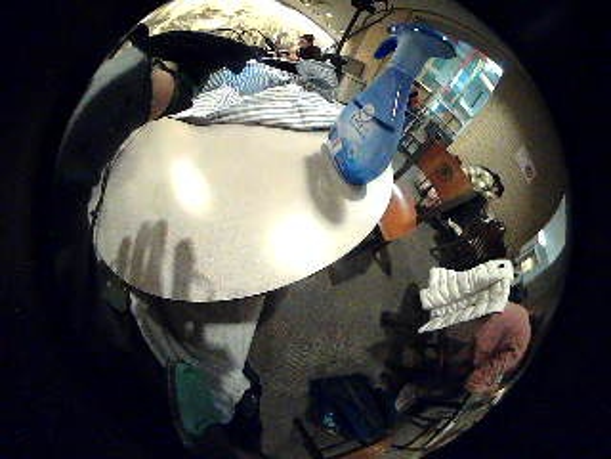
depth of the surface at (398, 282)
I need it in m. Round it.
0.99 meters
how much farther is the surface at (409, 182) compared to the surface at (392, 261)
I need it in m. Round it.
0.65 meters
From this vantage point, how far off is the surface at (380, 165) (m)? Round it.
0.17 meters
The surface at (296, 140) to the surface at (398, 282), how far (m)? Round it.
1.23 meters
